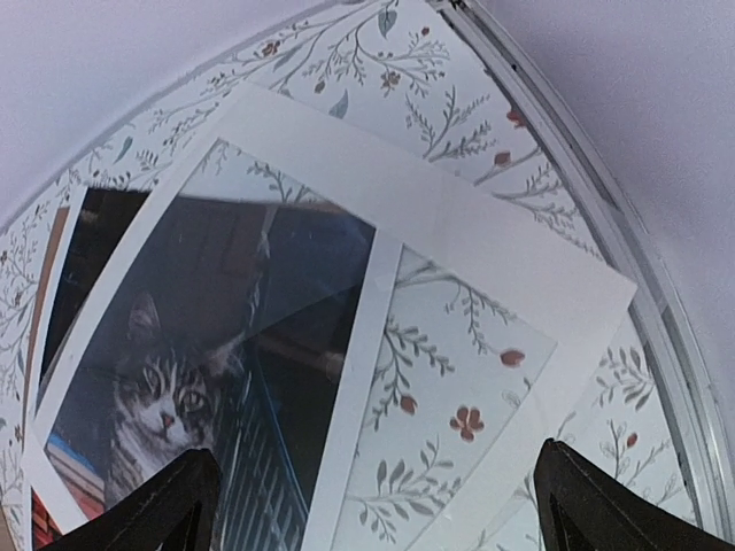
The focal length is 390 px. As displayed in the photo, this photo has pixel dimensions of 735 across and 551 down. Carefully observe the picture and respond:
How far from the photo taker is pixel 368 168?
8.78 inches

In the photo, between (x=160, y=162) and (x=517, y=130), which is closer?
(x=517, y=130)

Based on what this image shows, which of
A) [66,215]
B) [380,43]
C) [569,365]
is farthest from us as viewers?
[66,215]

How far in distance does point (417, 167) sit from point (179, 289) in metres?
0.166

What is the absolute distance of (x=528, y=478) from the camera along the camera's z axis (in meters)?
0.166

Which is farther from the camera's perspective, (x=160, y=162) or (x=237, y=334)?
(x=160, y=162)

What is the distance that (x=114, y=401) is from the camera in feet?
0.737

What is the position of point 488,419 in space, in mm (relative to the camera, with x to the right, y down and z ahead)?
(58, 72, 178)

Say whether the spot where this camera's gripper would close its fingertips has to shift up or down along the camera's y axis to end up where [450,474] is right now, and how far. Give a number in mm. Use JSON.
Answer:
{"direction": "down", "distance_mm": 48}

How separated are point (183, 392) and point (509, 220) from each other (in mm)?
214

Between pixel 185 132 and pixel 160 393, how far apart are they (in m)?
0.192

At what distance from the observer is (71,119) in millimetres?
282

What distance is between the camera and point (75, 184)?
291mm

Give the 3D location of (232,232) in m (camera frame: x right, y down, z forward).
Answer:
(-0.085, -0.025, 0.232)

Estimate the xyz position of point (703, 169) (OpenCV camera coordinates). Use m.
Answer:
(0.160, -0.050, 0.136)

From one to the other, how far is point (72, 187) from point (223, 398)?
263mm

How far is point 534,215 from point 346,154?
0.115 meters

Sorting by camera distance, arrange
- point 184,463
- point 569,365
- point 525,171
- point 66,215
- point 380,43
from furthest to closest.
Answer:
point 66,215 > point 380,43 > point 525,171 > point 569,365 > point 184,463

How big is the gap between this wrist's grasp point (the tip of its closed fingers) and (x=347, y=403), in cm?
10.2

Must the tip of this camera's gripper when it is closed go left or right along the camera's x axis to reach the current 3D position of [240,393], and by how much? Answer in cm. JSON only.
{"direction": "left", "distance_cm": 7.4}

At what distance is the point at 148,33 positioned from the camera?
25.0 centimetres

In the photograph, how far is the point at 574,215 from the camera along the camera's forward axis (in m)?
0.191

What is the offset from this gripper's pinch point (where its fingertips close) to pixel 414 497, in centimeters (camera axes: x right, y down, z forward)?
(2.1, 6.1, 8.2)

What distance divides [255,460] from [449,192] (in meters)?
0.184

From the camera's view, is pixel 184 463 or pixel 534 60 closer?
pixel 184 463

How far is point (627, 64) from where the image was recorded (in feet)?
0.530

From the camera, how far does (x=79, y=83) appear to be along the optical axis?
25.5 cm
